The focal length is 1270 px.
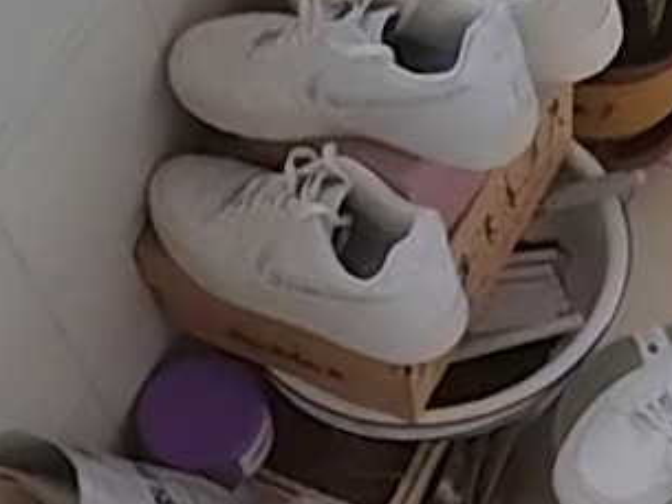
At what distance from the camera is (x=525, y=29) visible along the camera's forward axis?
888 mm

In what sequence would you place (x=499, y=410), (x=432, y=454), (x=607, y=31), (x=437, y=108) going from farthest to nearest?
(x=432, y=454), (x=499, y=410), (x=607, y=31), (x=437, y=108)

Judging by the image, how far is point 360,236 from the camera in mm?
963

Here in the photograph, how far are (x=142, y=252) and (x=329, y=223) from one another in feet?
0.720

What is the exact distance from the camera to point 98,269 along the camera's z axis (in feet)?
3.333

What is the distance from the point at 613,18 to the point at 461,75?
0.173 metres

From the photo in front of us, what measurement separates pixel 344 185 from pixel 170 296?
23.1cm

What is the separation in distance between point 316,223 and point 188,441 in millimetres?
333

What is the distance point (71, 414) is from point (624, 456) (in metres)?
0.455

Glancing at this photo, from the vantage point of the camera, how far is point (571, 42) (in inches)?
36.29

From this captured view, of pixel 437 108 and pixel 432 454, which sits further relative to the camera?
pixel 432 454

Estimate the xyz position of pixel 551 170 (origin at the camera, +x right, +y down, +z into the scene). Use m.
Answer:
(0.197, -0.074, 1.158)

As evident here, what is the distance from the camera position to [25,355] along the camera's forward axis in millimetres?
964

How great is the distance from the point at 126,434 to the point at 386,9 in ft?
1.494

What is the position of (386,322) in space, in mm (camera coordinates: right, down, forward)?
(36, 50, 890)

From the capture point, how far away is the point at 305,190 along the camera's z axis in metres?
0.933

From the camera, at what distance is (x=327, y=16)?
89.2 centimetres

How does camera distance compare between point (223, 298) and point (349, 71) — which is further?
point (223, 298)

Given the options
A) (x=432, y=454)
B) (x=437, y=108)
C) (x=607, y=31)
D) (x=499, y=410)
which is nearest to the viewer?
(x=437, y=108)

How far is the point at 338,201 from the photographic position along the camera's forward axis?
3.021ft

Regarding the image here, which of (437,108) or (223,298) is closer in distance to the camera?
(437,108)

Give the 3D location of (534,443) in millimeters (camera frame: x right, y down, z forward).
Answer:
(209, 202, 1328)

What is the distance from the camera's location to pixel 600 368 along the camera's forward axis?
3.703ft
